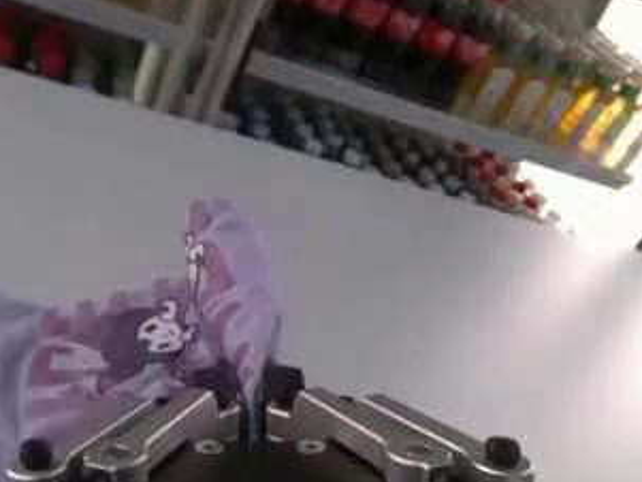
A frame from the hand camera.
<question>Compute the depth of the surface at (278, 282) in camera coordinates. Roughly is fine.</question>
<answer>46 cm</answer>
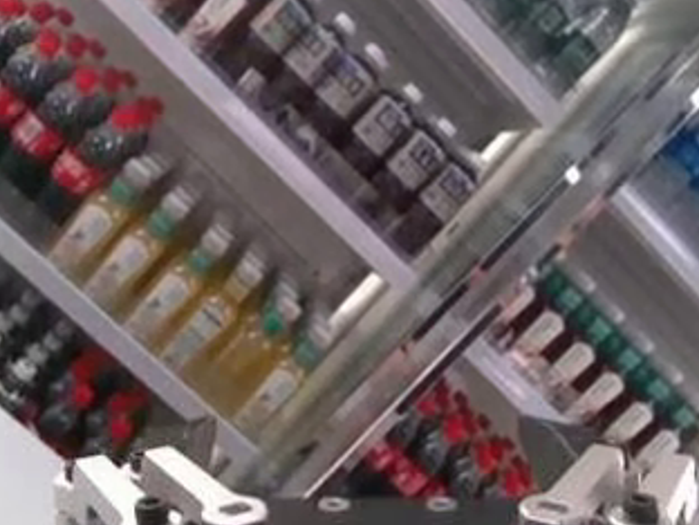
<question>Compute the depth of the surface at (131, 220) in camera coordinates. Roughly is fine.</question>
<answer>108 cm</answer>
